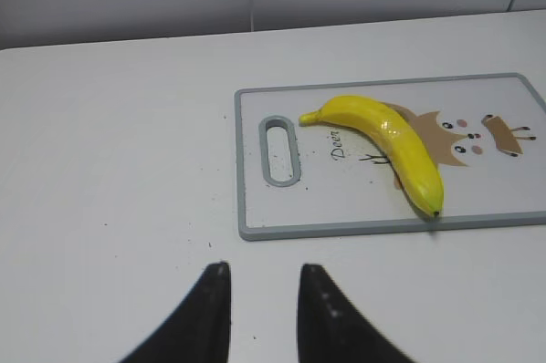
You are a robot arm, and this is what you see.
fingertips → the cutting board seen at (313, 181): 0.334 m
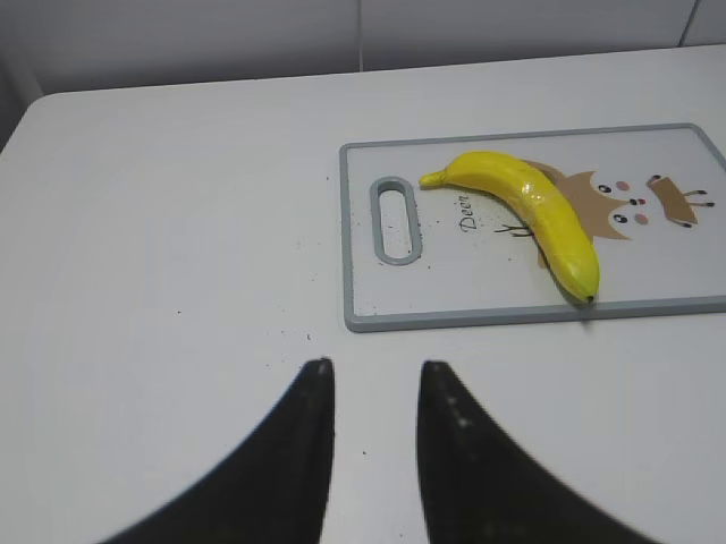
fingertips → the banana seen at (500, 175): 0.380 m
